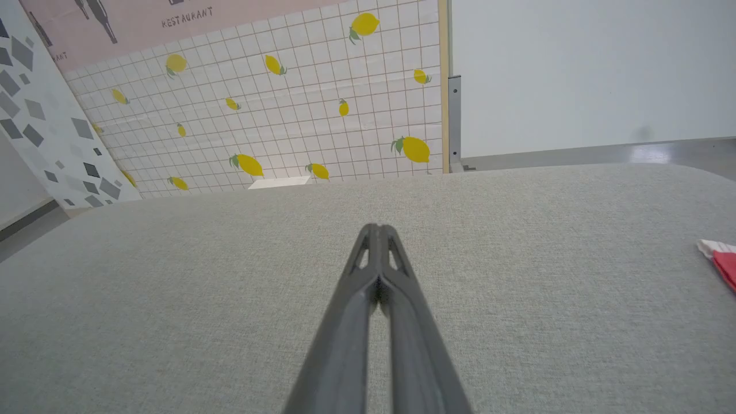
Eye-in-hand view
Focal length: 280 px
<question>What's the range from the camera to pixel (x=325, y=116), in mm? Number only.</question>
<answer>881</answer>
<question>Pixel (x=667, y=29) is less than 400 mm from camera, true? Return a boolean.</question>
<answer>false</answer>
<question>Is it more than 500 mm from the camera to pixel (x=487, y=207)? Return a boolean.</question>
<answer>false</answer>
